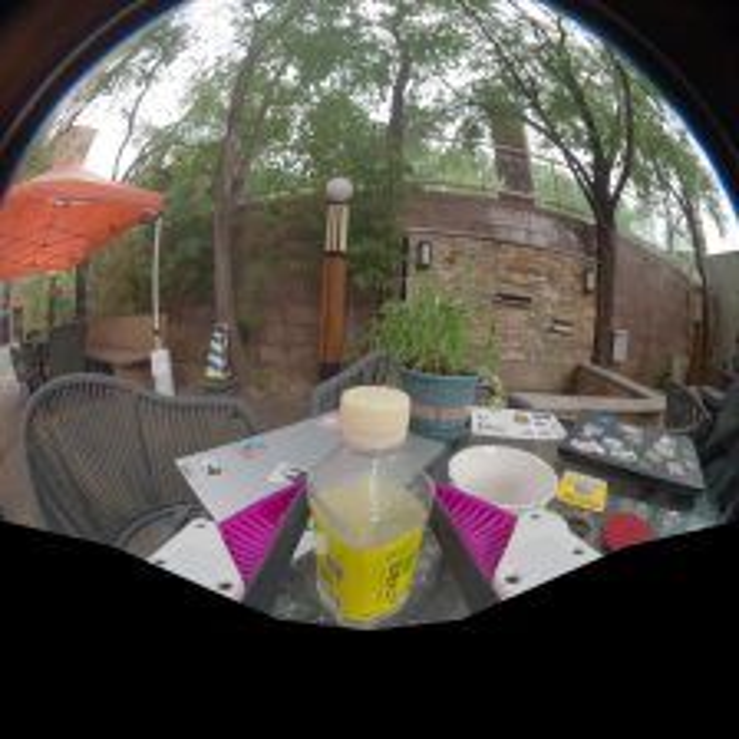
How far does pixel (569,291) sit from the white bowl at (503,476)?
3.75 meters
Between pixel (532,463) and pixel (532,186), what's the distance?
3.86 meters
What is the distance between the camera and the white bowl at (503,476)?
0.23 meters
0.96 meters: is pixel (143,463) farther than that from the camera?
no
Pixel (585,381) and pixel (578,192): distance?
2.57 meters
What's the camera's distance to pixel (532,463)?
0.22 meters
